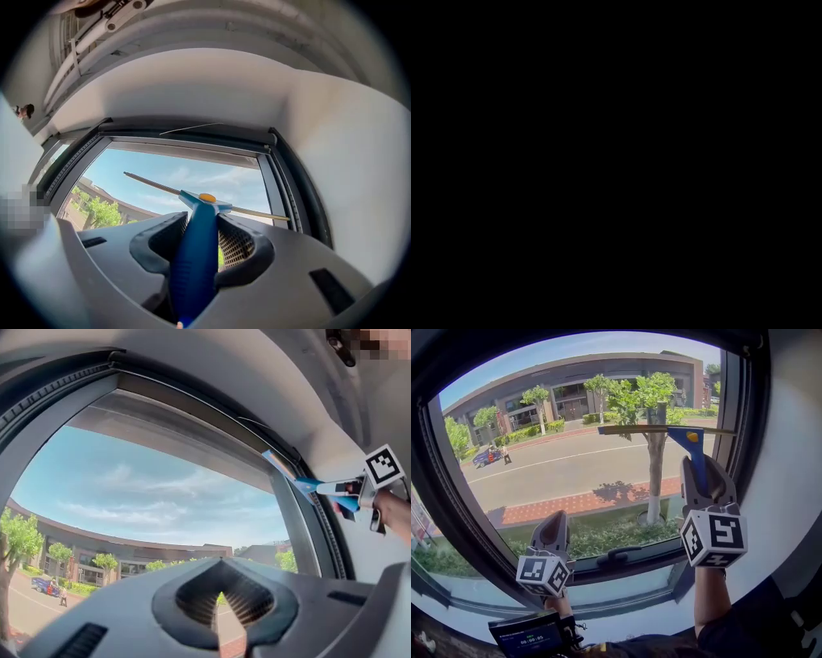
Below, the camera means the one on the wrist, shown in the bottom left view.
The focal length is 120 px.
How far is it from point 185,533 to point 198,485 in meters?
0.16

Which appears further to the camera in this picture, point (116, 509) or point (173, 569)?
point (116, 509)

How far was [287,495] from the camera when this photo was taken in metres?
0.49

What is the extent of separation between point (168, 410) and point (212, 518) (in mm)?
374

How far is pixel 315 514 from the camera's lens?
14.14 inches

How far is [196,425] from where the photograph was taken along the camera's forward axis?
1.315ft

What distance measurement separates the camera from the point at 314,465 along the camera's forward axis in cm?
44.0

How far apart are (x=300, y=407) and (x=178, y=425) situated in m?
0.51

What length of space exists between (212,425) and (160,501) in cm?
30.7

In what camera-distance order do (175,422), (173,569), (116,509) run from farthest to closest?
1. (175,422)
2. (116,509)
3. (173,569)

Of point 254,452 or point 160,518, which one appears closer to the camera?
point 160,518

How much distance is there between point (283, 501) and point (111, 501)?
0.65 m

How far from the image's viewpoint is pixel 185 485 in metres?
0.37

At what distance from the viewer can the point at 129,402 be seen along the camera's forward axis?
1.011ft

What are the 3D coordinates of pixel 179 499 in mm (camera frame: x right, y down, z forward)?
(-76, 15, 350)

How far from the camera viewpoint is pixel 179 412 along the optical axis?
1.180 ft

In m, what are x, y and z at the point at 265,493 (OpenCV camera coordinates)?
(0.270, 0.001, 0.505)

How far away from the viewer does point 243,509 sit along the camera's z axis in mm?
422

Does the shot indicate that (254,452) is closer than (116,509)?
No

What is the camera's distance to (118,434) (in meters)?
0.33

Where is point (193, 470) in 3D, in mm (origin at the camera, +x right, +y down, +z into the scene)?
(-42, -77, 406)

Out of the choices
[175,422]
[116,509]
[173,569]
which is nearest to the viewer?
[173,569]

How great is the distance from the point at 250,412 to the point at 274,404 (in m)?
0.10
